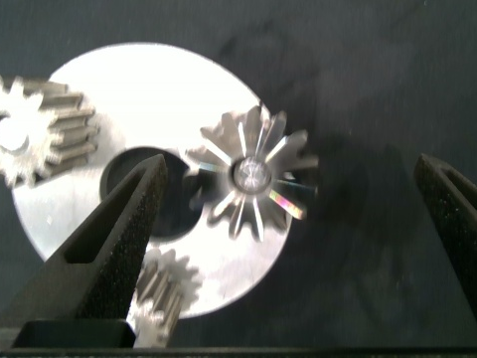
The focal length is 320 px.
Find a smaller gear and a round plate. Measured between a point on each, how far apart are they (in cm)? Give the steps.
Smaller gear: at (21, 119), depth ≈ 12.0 cm
Round plate: at (160, 92), depth ≈ 14.0 cm
Offset across the image ≈ 4.8 cm
Depth offset = 14.0 - 12.0 = 2.0 cm
Distance = √(offset across the image² + depth offset²) = √(4.8² + 2.0²) = 5.2 cm
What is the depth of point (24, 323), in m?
0.062
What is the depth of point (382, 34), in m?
0.141
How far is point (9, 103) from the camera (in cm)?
11.7
